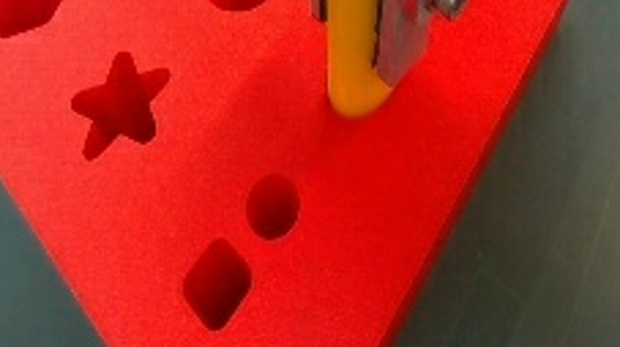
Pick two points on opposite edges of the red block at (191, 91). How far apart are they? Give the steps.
Real size ≈ 17.4 cm
Edge pixels: (50, 19), (448, 224)
Apparent size = √((448 − 50)² + (224 − 19)²) = 448 px
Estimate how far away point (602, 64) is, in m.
0.229
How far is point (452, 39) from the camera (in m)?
0.174
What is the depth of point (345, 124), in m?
0.157
